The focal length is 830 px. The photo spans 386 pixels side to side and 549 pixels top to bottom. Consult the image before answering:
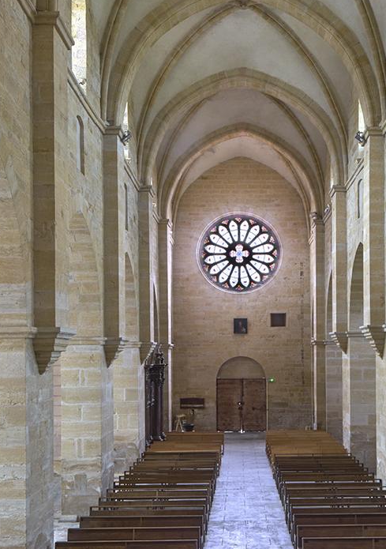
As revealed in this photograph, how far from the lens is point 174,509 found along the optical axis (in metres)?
14.0

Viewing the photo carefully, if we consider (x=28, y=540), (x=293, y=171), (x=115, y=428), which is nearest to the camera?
(x=28, y=540)

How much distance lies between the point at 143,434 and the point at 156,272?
6.68 metres

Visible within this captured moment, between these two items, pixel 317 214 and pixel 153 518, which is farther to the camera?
pixel 317 214

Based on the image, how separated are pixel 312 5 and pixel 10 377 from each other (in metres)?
10.8

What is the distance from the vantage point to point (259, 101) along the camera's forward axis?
2620 cm

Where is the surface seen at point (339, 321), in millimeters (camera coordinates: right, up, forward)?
(4079, -1293, 22912)

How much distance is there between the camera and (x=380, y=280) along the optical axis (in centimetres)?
1678

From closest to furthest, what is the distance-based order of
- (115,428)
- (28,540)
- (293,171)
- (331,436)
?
(28,540)
(115,428)
(331,436)
(293,171)

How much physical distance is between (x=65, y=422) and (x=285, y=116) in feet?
45.3

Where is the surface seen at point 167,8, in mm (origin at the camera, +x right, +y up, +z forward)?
(-509, 5533, 17494)

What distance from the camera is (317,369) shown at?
1095 inches

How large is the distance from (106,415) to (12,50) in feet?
27.7

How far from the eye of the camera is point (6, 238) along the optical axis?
10868mm

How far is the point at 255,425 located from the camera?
1251 inches

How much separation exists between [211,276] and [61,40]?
20.4m

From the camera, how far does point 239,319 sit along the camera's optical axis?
31694mm

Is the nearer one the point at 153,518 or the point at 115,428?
the point at 153,518

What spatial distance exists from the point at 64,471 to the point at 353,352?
329 inches

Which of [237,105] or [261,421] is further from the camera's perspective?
[261,421]

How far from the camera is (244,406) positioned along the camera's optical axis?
104ft

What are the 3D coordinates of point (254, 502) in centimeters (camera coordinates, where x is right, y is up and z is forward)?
(134, -492, 1792)

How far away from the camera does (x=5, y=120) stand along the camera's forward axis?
33.5 feet
